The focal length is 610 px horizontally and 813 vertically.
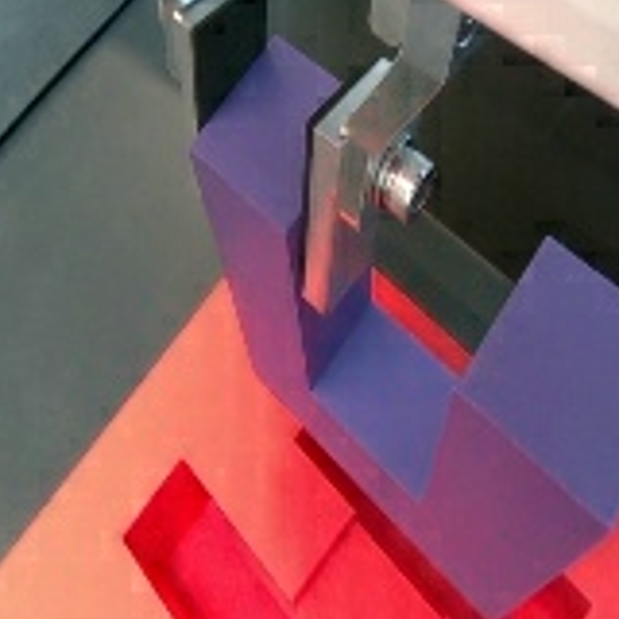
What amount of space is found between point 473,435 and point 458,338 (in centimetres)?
18.7

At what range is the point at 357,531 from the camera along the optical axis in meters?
0.228

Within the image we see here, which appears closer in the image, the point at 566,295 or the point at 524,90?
the point at 566,295

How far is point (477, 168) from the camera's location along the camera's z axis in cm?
29.8

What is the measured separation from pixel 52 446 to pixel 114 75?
197 mm

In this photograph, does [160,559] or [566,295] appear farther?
[160,559]

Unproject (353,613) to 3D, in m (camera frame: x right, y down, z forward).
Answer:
(0.016, 0.082, 0.217)

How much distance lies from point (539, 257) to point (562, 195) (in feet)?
0.553

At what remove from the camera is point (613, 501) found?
102 mm

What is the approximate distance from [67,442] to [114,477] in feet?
0.270

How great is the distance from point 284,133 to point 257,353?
0.078 m

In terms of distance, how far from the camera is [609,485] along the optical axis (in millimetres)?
103

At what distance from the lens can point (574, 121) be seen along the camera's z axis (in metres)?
0.255

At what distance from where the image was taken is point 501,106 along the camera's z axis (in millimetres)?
276

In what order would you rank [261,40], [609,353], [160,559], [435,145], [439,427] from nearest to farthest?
[609,353] < [261,40] < [439,427] < [160,559] < [435,145]

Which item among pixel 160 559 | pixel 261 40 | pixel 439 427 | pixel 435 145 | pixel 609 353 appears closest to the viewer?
pixel 609 353

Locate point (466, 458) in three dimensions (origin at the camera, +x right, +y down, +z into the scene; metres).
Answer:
(0.032, 0.023, 0.127)

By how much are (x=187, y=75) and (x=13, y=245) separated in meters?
0.275

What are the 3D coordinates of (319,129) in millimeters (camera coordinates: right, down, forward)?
(1, -24, 111)

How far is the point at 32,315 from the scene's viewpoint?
33.7cm

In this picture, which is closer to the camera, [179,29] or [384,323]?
[179,29]

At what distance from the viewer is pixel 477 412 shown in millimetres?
111

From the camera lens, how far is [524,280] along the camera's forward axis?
0.118m
